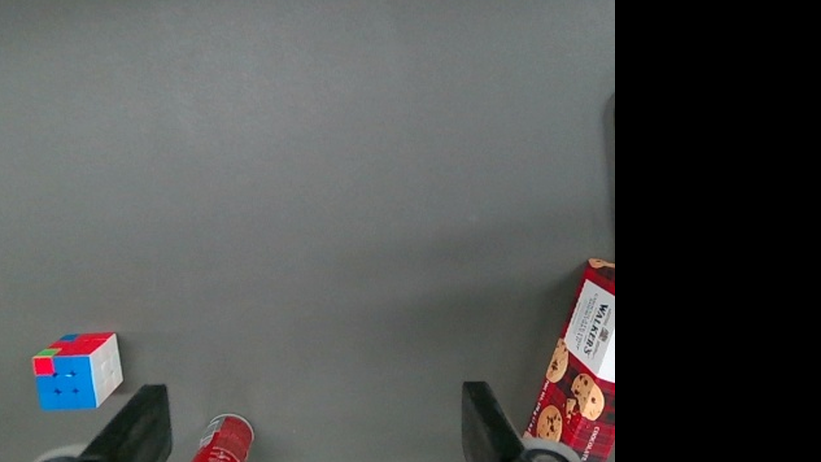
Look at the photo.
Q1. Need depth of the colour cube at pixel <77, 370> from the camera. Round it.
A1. 0.48 m

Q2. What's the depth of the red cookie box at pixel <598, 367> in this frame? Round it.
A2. 0.43 m

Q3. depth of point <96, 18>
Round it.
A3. 0.49 m

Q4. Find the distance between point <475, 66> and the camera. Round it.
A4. 0.47 m

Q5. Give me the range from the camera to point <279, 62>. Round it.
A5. 0.48 m

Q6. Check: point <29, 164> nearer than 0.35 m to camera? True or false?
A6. false

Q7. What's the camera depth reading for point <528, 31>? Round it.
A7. 0.46 m

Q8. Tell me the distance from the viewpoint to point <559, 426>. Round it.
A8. 0.47 m

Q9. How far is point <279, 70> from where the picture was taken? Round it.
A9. 0.48 m

